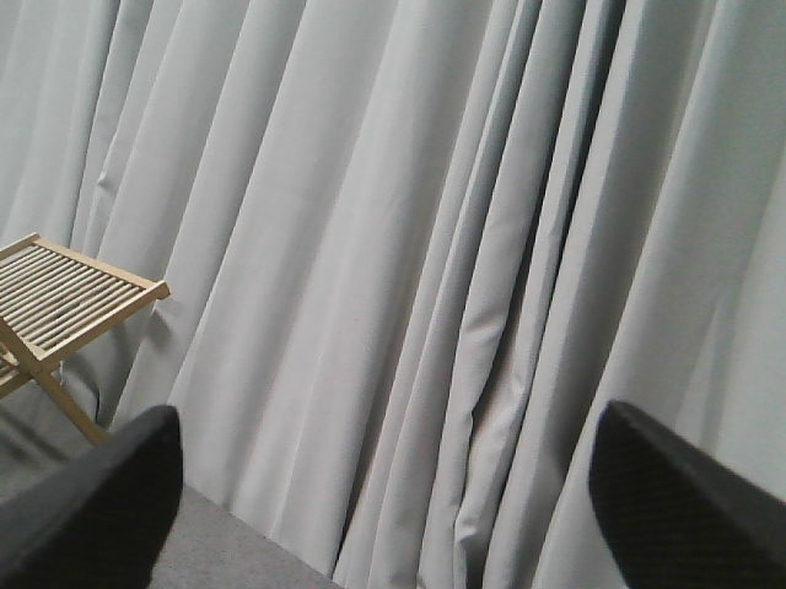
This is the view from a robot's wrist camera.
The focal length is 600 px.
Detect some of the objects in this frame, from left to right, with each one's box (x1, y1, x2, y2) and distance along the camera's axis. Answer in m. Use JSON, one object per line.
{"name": "gray curtain", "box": [0, 0, 786, 589], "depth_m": 0.787}
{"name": "wooden slatted rack", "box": [0, 234, 169, 405], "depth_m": 0.936}

